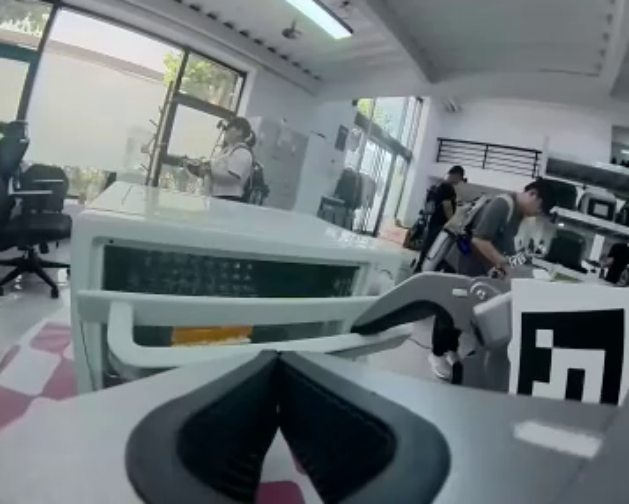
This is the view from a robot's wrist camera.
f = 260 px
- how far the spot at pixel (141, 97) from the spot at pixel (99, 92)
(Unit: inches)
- Estimated: 19.3 in.
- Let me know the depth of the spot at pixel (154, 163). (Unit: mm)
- Close to 2584 mm.
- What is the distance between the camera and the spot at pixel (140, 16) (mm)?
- About 1778 mm from the camera.
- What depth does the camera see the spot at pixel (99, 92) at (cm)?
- 198.1 cm or so.
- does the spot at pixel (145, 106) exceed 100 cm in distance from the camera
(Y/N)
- Y
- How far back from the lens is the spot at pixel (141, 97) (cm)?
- Looks like 233.0 cm.
